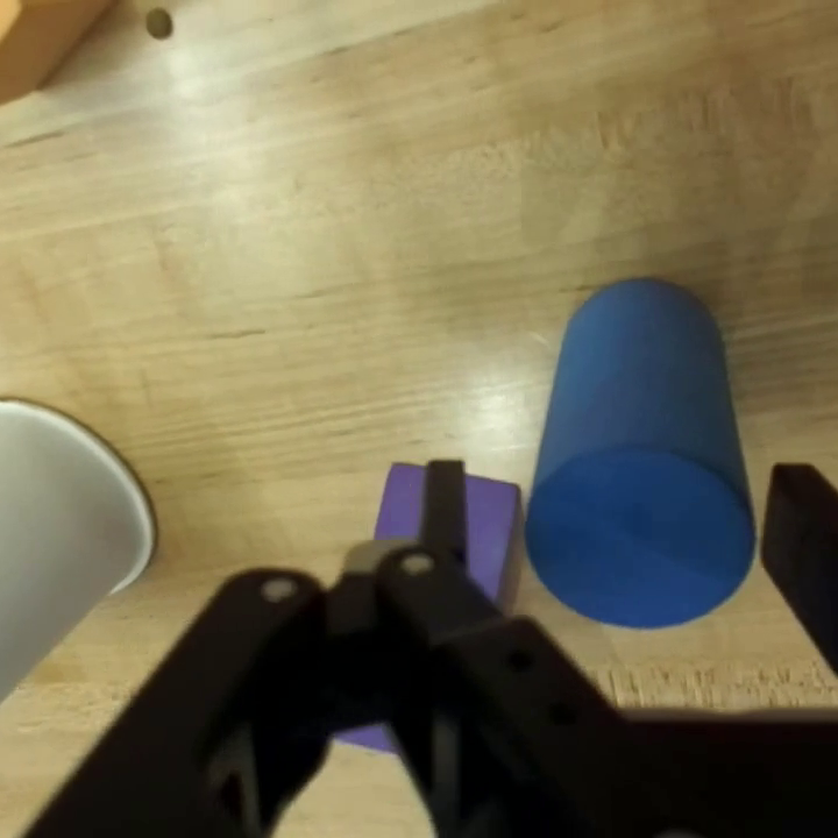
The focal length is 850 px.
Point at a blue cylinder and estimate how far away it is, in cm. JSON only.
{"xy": [638, 508], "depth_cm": 13.4}
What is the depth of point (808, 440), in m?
0.214
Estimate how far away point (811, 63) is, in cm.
17.2
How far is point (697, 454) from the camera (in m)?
0.131
